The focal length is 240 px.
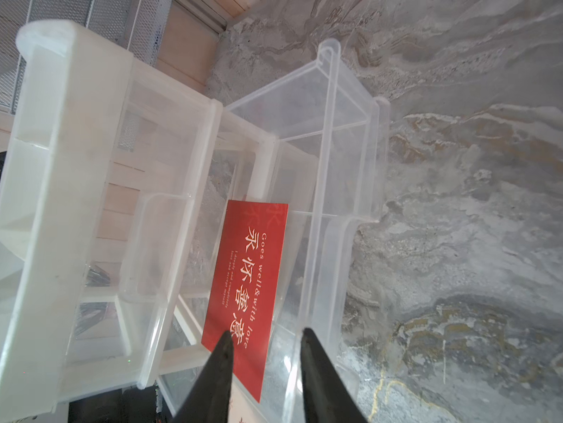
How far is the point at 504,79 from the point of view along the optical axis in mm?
173

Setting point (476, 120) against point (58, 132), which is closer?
point (58, 132)

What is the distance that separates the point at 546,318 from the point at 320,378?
157 mm

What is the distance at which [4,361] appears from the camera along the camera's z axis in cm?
13.6

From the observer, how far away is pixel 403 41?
23.1 centimetres

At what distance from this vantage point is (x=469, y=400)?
0.160m

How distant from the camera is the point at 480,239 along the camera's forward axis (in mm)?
169

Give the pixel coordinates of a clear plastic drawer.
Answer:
[324, 183]

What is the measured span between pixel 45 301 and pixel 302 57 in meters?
0.370

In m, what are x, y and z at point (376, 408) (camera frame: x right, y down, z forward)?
(0.076, 0.148, 0.197)

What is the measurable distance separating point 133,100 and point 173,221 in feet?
0.283

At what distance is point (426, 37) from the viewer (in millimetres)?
216

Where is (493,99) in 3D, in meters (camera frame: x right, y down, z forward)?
(0.150, -0.074, 0.175)

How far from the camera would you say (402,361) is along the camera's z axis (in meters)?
0.190

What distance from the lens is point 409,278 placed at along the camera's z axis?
0.195 meters

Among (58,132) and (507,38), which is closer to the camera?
(58,132)

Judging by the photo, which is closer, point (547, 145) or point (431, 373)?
point (547, 145)

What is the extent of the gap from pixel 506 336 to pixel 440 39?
214 mm
